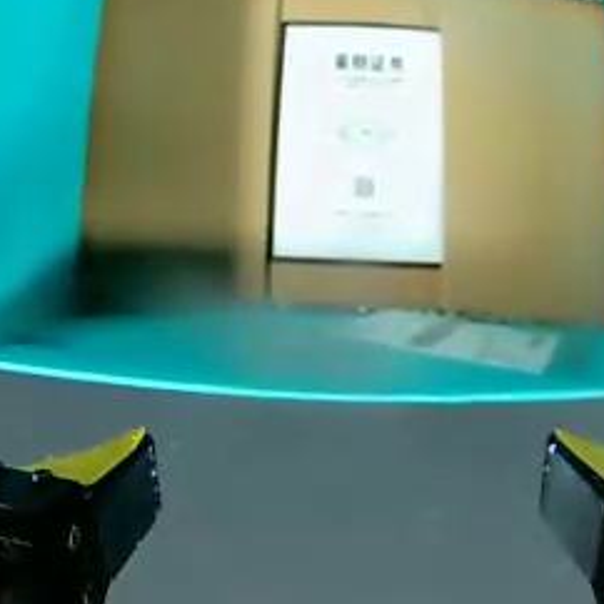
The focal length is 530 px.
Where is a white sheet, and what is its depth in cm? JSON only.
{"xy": [358, 143], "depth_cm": 34.7}
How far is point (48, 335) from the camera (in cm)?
24.9
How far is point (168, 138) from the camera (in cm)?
34.3
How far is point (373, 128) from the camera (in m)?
0.35
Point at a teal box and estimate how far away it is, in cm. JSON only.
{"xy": [6, 116], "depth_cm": 23.6}
